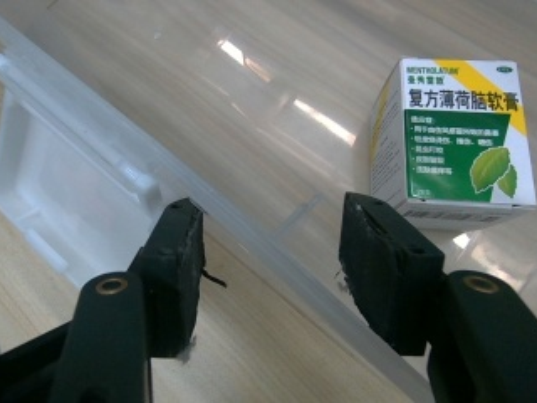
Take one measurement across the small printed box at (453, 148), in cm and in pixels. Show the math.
Physical span ≈ 6.9 cm
Edge pixels: (453, 61), (453, 229)
Apparent span = 229 − 61 = 168 px
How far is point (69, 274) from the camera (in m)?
0.179
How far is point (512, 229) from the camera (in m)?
0.175
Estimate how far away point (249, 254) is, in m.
0.178
